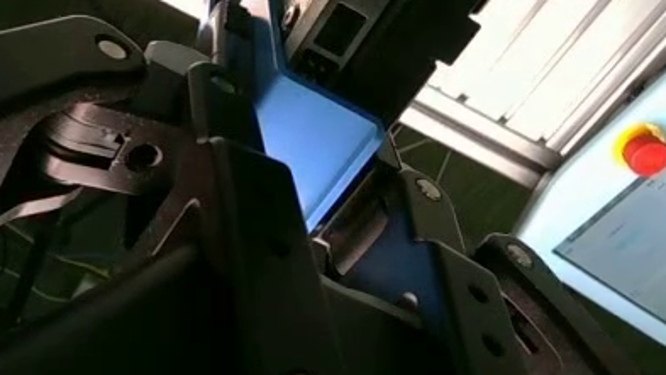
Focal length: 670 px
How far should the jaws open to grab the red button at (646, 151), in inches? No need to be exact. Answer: Approx. 1 inch
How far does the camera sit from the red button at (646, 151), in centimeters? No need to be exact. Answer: Approx. 47 centimeters
